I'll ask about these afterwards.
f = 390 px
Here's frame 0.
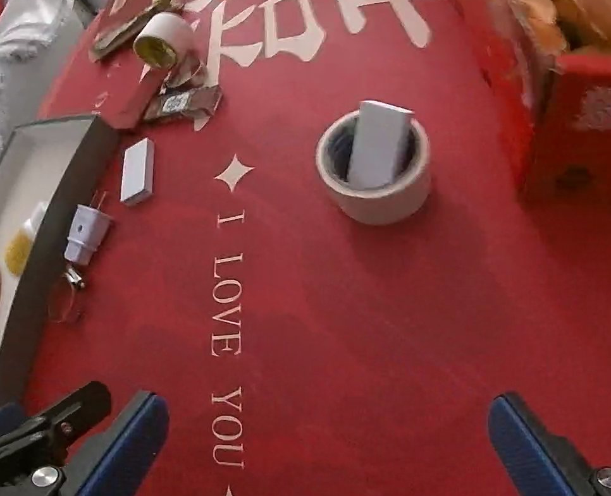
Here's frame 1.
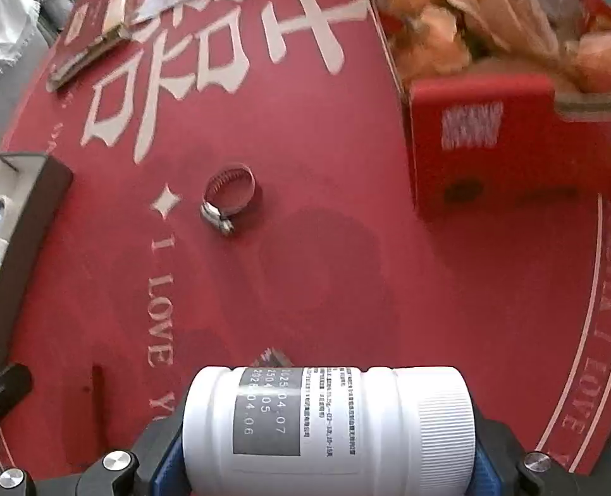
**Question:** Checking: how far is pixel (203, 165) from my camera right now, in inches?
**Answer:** The depth is 10.0 inches.

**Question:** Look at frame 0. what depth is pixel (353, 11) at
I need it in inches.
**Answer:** 10.3 inches, roughly.

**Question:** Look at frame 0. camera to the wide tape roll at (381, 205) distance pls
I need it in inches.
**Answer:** The wide tape roll at (381, 205) sits about 6.8 inches away.

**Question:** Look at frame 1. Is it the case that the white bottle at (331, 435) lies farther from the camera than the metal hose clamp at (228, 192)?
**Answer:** Nope

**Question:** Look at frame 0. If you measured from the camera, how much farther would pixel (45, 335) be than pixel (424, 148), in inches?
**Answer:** Something like 3.4 inches.

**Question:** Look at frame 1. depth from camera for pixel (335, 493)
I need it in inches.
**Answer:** The depth is 3.1 inches.

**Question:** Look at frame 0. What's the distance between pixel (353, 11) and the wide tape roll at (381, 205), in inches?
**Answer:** Best guess: 7.4 inches.

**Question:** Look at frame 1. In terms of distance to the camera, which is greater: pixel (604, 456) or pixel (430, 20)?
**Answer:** Pixel (430, 20) is deeper.

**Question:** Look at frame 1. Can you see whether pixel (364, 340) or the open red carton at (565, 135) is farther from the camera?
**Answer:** I'd go with pixel (364, 340).

